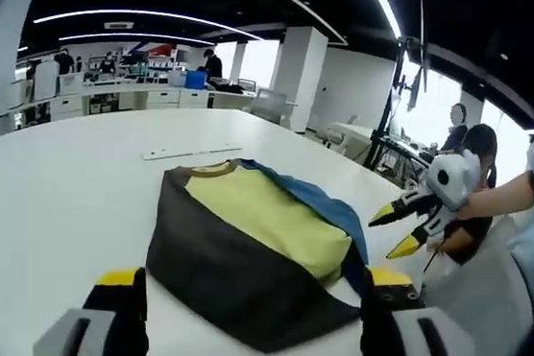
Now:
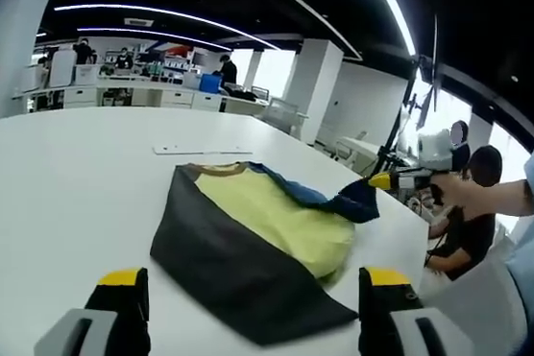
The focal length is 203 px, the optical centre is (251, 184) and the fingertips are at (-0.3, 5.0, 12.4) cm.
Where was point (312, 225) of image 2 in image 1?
[309, 222]
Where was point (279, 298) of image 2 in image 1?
[279, 304]
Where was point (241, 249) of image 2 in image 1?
[237, 254]
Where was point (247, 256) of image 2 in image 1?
[243, 262]
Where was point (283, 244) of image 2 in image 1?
[280, 245]
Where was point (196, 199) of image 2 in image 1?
[187, 204]
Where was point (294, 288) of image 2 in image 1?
[294, 291]
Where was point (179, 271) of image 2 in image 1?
[175, 283]
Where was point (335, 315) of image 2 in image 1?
[337, 316]
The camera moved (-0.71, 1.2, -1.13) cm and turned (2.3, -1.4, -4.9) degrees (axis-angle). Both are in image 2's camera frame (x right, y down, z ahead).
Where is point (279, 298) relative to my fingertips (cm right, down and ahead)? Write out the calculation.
Same point in image 1: (279, 304)
Lens distortion: too large to triangulate
Estimated depth ≈ 18.6 cm
Right of the camera ≈ 2.9 cm
Down from the camera ≈ 11.9 cm
Offset = (right, down, depth) - fingertips = (2.9, 11.9, 18.6) - (-0.3, 5.0, 12.4) = (3.2, 6.9, 6.2) cm
Would the fingertips close on that exact spot? no
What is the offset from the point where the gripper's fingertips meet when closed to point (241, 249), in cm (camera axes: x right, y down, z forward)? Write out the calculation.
Same point in image 1: (237, 254)
Lens distortion: too large to triangulate
Estimated depth ≈ 23.2 cm
Right of the camera ≈ -1.2 cm
Down from the camera ≈ 7.6 cm
Offset = (right, down, depth) - fingertips = (-1.2, 7.6, 23.2) - (-0.3, 5.0, 12.4) = (-0.9, 2.6, 10.8) cm
Would the fingertips close on that exact spot? no
